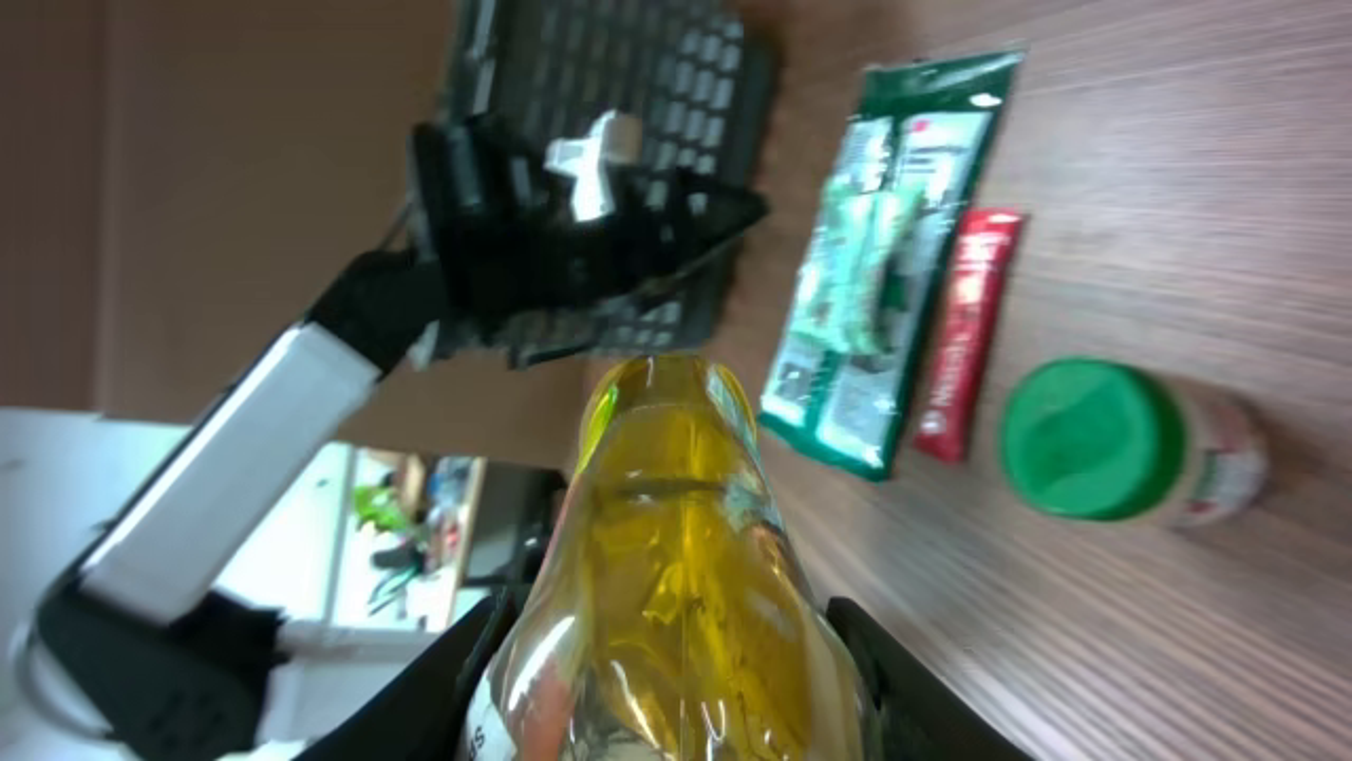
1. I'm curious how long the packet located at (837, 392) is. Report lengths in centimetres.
29.0
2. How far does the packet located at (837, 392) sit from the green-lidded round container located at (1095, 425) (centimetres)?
24.6
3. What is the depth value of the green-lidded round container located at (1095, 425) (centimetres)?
26.1
